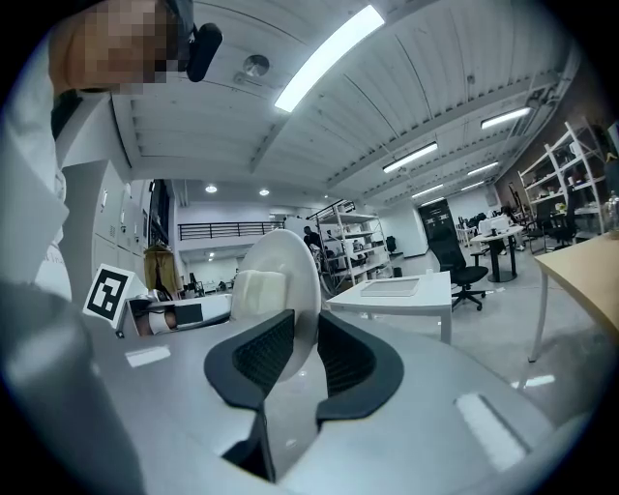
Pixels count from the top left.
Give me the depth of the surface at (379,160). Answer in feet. around 7.9 ft
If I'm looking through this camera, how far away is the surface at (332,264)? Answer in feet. around 10.9 ft
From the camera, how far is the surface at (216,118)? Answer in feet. around 3.9 ft
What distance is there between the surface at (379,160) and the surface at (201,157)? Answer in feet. around 10.0 ft
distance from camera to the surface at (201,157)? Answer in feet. around 5.5 ft
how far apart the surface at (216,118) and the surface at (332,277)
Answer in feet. around 10.3 ft
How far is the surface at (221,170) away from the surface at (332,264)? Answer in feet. around 9.4 ft
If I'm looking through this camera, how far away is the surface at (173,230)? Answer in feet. around 15.1 ft
